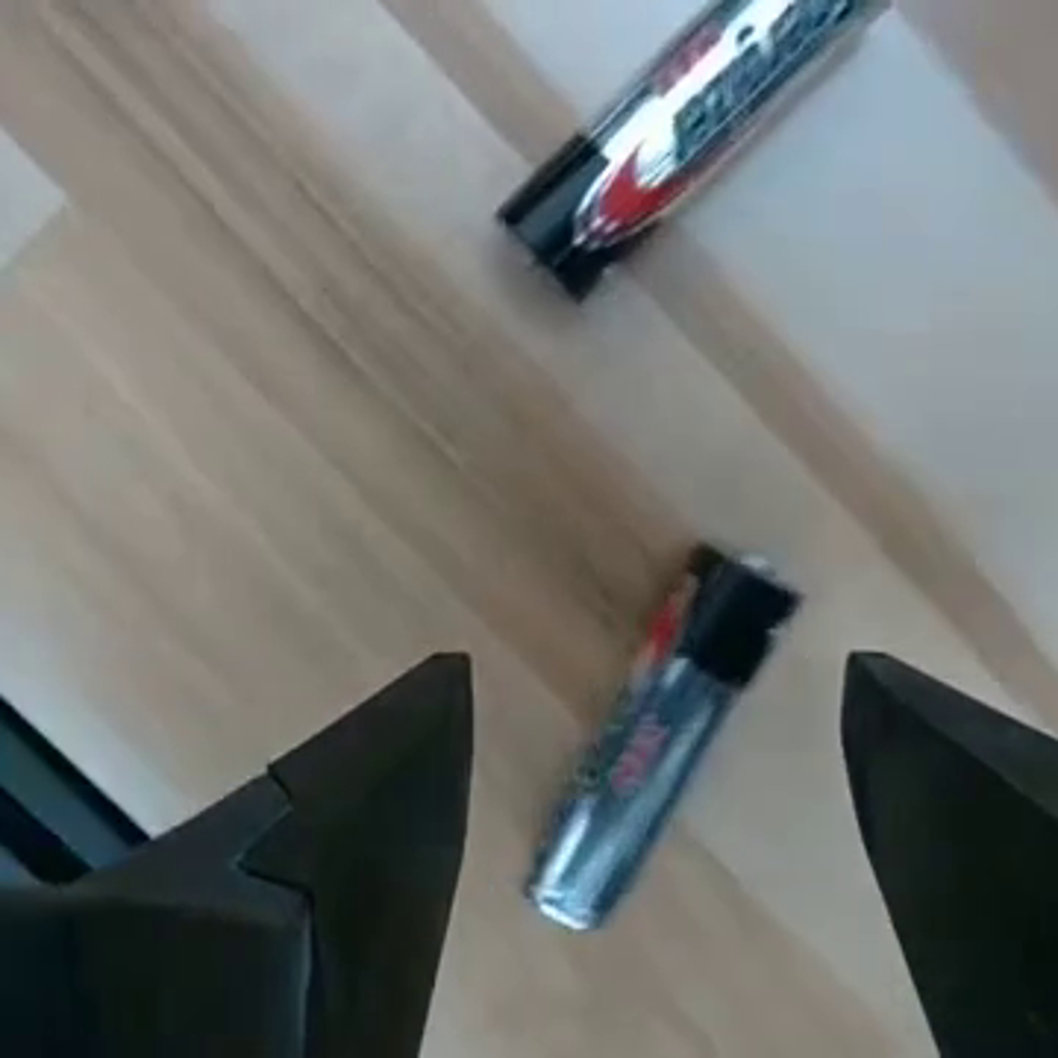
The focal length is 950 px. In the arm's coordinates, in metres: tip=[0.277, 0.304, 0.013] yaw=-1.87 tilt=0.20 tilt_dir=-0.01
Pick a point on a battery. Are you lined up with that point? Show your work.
Battery: pixel (659, 745)
Spot straight below the gripper: (653, 675)
Error right in the picture ~ 0.001 m
Error up in the picture ~ -0.009 m
Picture right, in the arm's axes = (cos(yaw), sin(yaw)) = (cos(-1.87), sin(-1.87)) = (-0.295, -0.956)
Picture up, in the arm's axes = (-sin(yaw), cos(yaw)) = (0.956, -0.295)
Move = error right * picture right + error up * picture up = 0.001 * (-0.295, -0.956) + (-0.009) * (0.956, -0.295) = (-0.009, 0.002) m
New position = tip + move = (0.277, 0.304) + (-0.009, 0.002) = (0.268, 0.306) m
Distance to move = sqrt((-0.009)**2 + 0.002**2) = 0.009 m
Lined up (within 0.02 m)? 0.009 < 0.02, so yes
